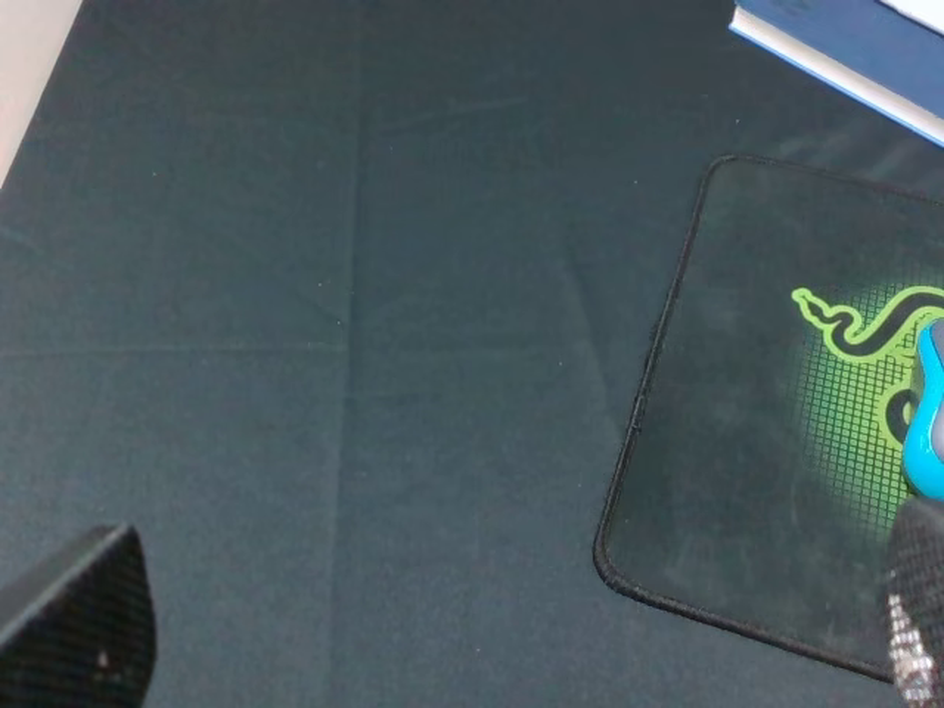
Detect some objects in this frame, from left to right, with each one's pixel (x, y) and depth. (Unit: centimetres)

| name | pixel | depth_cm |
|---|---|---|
| black mouse pad | [758, 487] | 37.6 |
| blue book | [887, 55] | 49.0 |

